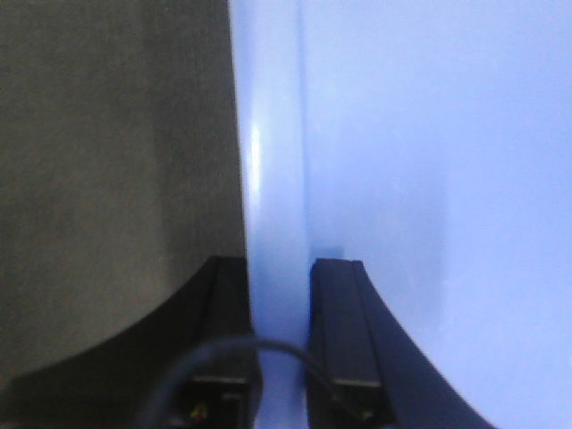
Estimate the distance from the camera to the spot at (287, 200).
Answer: 10.5 centimetres
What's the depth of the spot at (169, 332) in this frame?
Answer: 7.6 centimetres
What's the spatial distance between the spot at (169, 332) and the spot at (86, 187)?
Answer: 20.0 centimetres
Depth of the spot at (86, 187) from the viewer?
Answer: 25.2 centimetres
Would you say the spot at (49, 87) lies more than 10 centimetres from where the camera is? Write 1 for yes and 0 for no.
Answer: 1
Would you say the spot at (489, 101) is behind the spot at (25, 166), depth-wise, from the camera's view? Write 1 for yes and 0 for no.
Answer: 0
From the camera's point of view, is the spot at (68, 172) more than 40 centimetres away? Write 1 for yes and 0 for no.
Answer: 0
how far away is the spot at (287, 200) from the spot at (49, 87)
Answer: 19.2 centimetres
